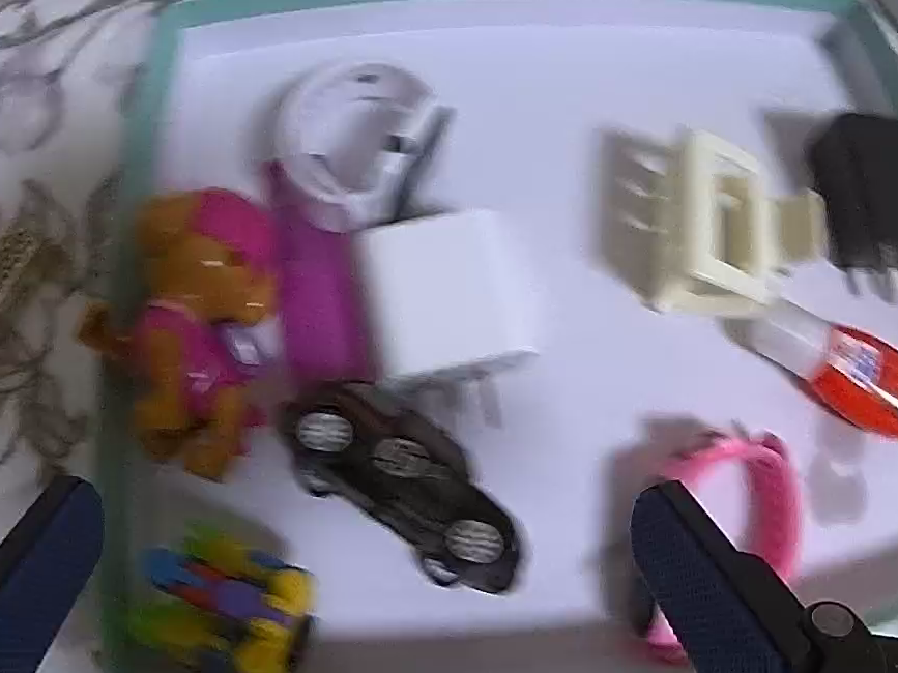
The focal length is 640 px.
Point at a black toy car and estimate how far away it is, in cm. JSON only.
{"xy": [403, 486], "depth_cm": 14.6}
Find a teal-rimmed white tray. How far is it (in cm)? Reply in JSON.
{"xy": [142, 144], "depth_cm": 20.1}
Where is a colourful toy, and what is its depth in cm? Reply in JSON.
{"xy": [232, 607], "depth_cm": 13.6}
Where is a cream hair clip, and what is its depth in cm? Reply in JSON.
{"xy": [703, 228], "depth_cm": 15.9}
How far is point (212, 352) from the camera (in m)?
0.168
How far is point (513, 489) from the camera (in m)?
0.172
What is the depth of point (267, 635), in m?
0.134
